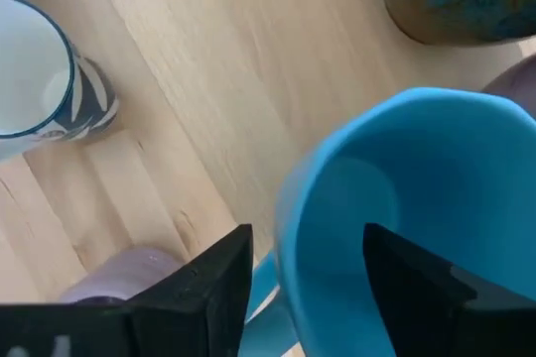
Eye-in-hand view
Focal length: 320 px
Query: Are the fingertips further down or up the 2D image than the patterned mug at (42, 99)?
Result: down
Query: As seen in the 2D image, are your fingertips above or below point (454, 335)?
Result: above
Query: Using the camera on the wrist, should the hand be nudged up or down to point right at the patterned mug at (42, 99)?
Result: up
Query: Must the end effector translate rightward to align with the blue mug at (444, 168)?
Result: yep
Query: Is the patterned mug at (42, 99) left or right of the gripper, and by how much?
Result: 15.5 centimeters to the left
